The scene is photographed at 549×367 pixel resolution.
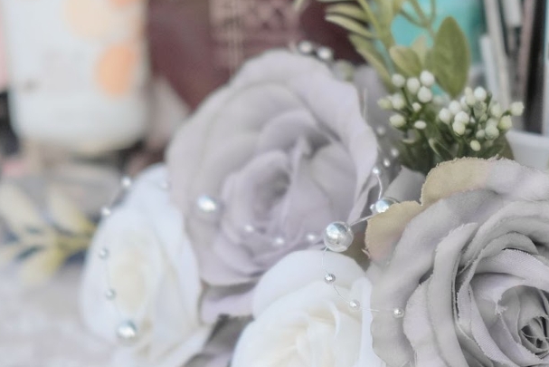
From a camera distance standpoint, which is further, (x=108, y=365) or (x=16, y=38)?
(x=16, y=38)

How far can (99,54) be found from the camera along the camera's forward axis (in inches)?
20.1

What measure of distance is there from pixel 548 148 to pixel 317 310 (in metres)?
0.11

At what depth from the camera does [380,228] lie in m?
0.32

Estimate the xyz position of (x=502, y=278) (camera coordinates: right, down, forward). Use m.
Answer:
(0.07, 0.03, 0.31)

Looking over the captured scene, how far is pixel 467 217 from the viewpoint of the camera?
1.03 feet

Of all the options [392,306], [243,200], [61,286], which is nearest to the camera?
[392,306]

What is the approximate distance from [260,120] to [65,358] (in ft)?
0.46

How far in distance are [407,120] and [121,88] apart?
0.67ft

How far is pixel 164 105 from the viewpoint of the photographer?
534 millimetres

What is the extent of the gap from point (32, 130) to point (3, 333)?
0.42 feet

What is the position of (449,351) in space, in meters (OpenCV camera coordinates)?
(0.05, 0.05, 0.31)

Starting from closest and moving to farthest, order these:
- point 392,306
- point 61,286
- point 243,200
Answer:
point 392,306
point 243,200
point 61,286

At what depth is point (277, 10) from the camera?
0.46 meters

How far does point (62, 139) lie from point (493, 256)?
0.96ft

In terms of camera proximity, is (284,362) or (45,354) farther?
(45,354)

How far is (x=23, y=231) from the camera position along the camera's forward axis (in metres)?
0.50

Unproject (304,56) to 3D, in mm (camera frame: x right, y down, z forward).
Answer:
(12, -50, 390)

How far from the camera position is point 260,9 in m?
0.46

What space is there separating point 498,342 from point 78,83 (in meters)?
0.29

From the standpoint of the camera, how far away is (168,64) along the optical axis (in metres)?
0.50

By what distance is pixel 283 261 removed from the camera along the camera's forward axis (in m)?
0.36
